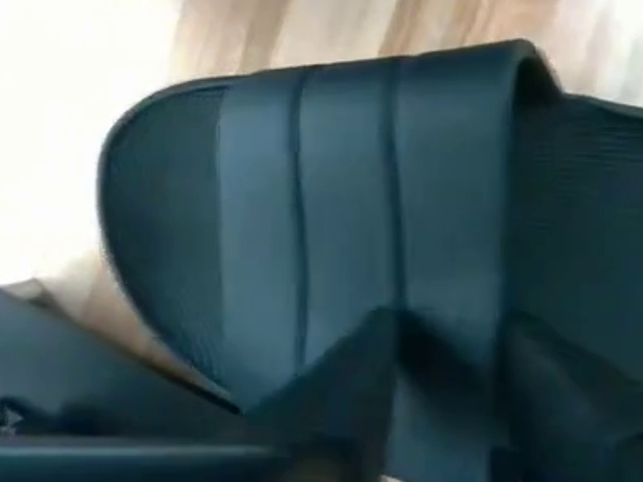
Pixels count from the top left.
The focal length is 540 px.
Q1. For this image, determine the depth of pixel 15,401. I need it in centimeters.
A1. 18.5

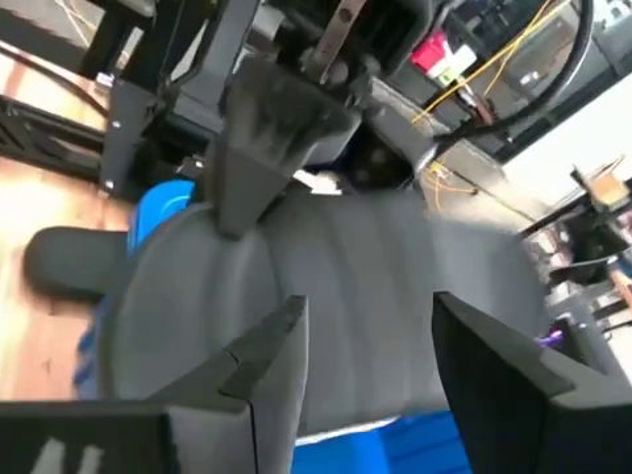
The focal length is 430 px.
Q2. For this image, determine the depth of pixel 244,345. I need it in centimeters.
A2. 7.6

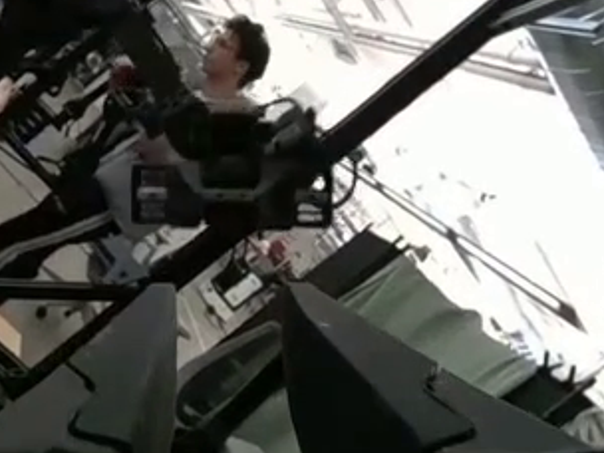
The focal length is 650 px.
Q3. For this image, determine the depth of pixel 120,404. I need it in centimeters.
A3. 6.4

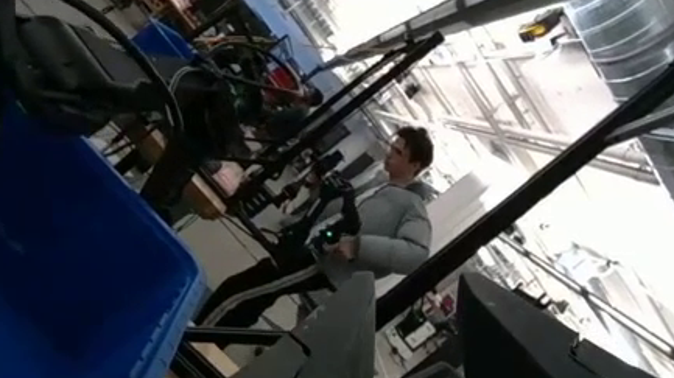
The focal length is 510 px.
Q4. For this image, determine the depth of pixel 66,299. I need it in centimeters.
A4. 64.5

